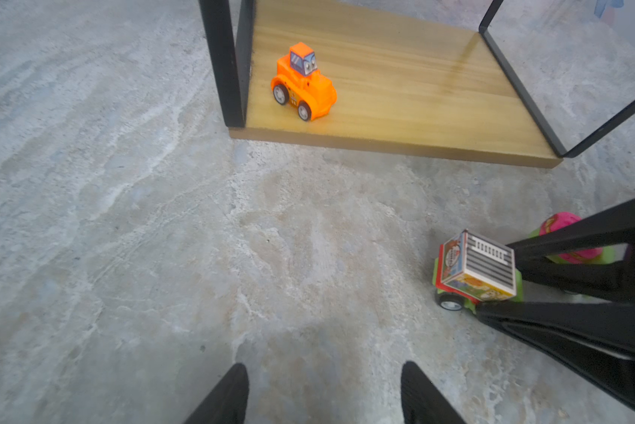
I need to center on the orange car. Shift left or right?
=> left
If the gripper moves 300 mm in the direction it points, is it still short of the orange car, or not? Return a boolean.
=> false
In the camera's picture, would you move the gripper up or down to point at the orange car?
=> up
